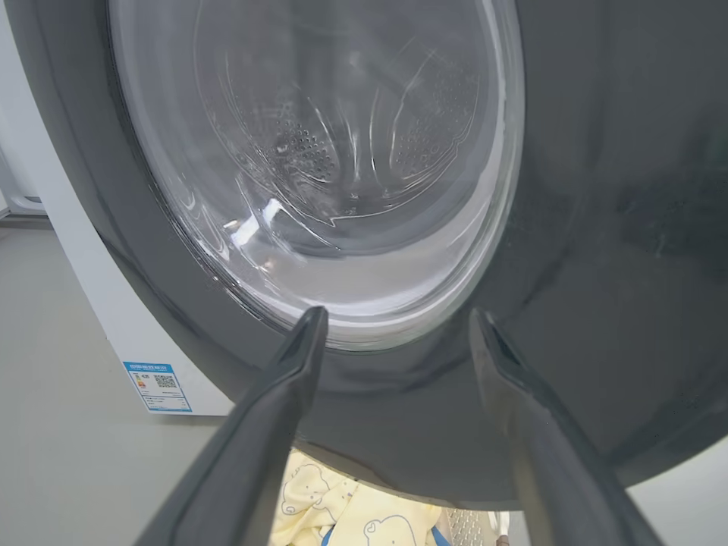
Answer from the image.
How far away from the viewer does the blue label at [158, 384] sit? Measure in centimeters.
approximately 52.5 centimeters
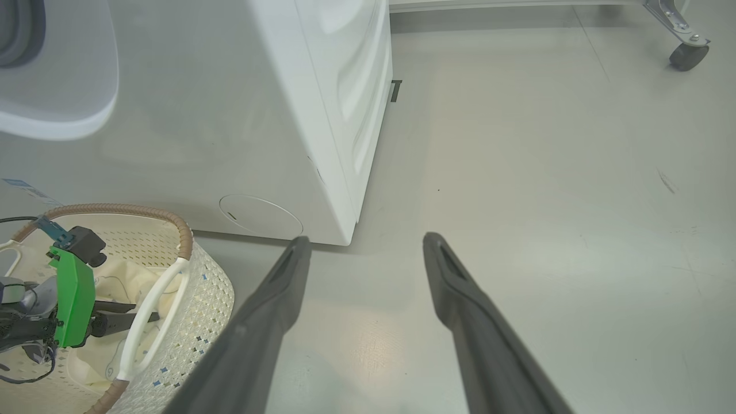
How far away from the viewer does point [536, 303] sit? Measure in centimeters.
approximately 34.5 centimeters
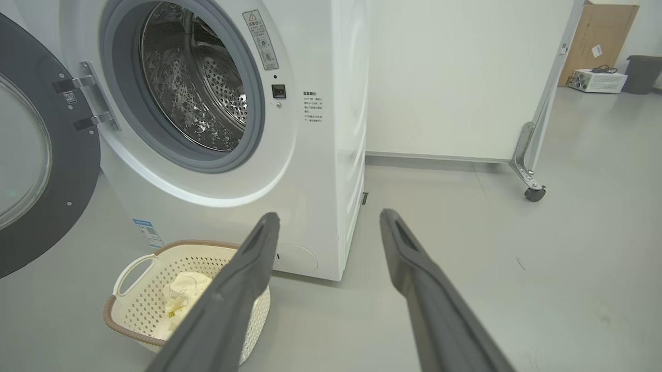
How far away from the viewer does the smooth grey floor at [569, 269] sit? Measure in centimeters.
approximately 63.9 centimeters
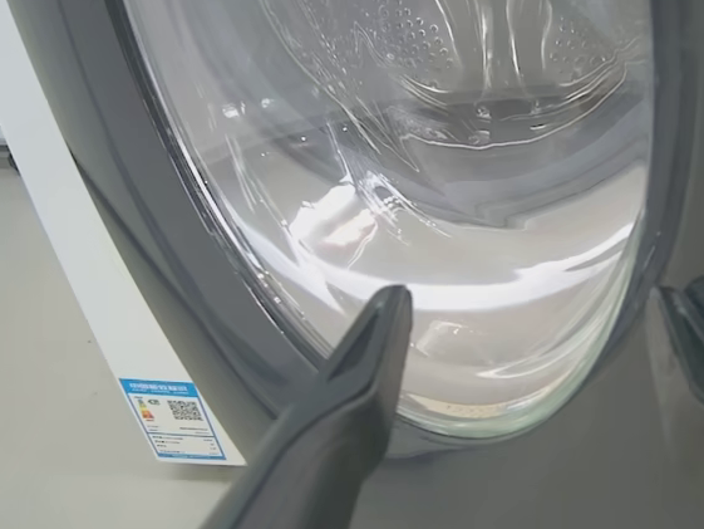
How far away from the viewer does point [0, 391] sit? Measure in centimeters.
approximately 79.3 centimeters
